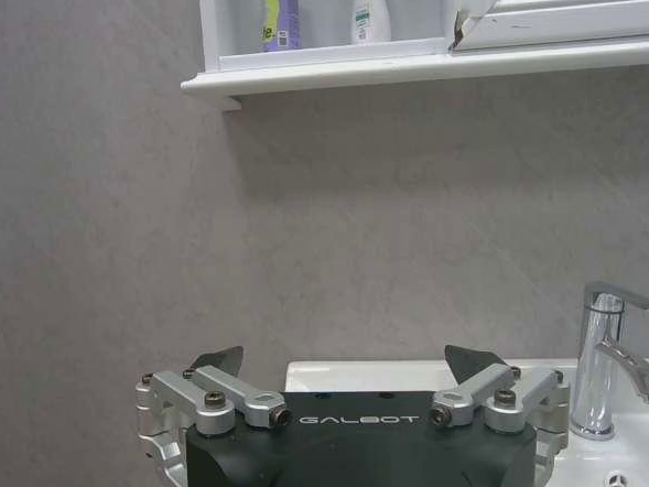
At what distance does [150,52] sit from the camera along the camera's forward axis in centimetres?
60.1

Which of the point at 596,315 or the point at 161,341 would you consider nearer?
the point at 596,315

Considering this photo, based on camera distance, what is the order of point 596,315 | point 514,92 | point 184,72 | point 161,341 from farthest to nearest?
point 161,341
point 184,72
point 514,92
point 596,315

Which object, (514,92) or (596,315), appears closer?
(596,315)

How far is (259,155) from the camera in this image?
0.601m

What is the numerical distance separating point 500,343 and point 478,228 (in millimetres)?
165

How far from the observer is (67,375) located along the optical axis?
27.04 inches

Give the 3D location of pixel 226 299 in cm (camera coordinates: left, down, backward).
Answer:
(14.4, 8.2, -63.6)

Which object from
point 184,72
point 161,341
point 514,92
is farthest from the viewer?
point 161,341

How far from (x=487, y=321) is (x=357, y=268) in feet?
0.636

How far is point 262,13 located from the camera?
0.509m

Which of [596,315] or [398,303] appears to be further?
[398,303]

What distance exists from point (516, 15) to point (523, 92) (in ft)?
0.436

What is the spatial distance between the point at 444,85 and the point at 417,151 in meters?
0.089

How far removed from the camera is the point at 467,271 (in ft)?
1.934

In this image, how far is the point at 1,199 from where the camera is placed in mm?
659

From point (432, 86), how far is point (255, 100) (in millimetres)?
235

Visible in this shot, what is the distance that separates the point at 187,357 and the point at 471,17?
22.85 inches

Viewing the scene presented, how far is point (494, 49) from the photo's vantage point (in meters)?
0.448

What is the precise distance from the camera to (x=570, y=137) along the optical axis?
551mm

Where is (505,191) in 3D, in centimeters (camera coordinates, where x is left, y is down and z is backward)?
(-23.7, -6.9, -56.9)

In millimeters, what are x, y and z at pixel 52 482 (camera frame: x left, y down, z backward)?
(466, 408, -721)

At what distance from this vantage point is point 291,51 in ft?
1.584
